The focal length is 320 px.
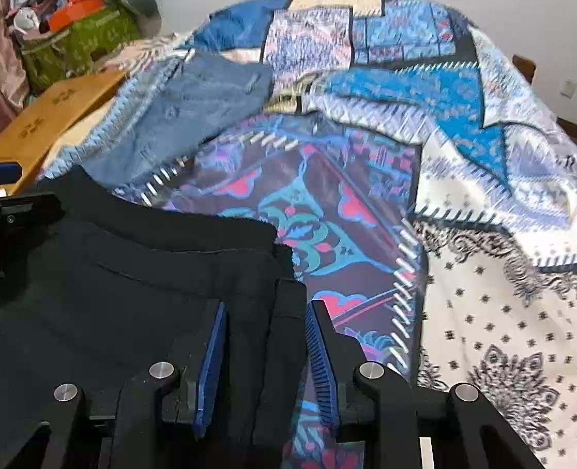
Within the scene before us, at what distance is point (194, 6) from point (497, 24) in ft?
4.619

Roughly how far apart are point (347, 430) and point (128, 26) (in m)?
1.808

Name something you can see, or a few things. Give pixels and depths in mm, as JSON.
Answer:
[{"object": "bed cover", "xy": [504, 226], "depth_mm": 204}, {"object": "cluttered green bag", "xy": [75, 40], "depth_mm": 992}]

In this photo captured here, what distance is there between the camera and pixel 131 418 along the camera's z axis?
57mm

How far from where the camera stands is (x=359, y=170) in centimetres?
23.5

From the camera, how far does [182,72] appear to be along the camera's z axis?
1.557 feet

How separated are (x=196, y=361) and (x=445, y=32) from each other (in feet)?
1.937

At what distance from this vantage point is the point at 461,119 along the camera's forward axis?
1.057 feet

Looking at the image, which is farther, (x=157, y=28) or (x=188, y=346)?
(x=157, y=28)

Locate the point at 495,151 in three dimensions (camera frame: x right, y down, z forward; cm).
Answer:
(25.4, -10.0, 32.1)

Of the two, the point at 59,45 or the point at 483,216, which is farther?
the point at 59,45

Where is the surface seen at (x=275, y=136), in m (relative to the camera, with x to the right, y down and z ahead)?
(-0.010, -0.082, 0.261)

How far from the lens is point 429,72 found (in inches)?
16.45

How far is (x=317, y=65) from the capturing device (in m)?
0.499

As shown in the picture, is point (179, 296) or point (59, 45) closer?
point (179, 296)

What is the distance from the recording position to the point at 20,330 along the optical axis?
132 mm

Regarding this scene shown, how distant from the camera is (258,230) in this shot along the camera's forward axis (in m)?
0.171

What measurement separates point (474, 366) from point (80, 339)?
0.831 feet
